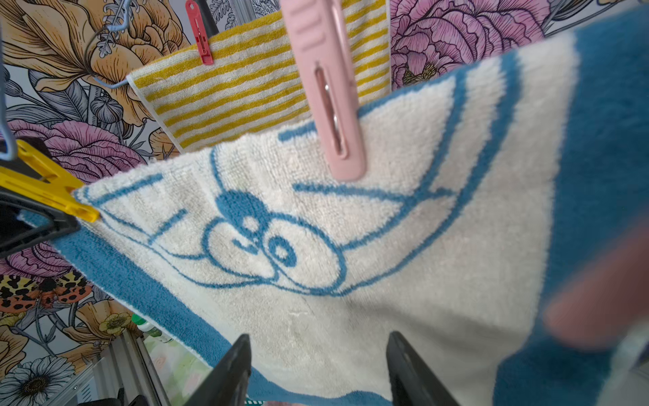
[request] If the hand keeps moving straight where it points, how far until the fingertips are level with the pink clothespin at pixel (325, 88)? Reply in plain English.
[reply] The forward offset of the pink clothespin at pixel (325, 88) from the gripper's fingertips along the gripper's axis is 0.6in.
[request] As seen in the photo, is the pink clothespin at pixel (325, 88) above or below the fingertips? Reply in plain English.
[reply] The pink clothespin at pixel (325, 88) appears above the fingertips in the photo.
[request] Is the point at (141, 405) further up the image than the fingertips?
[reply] No.
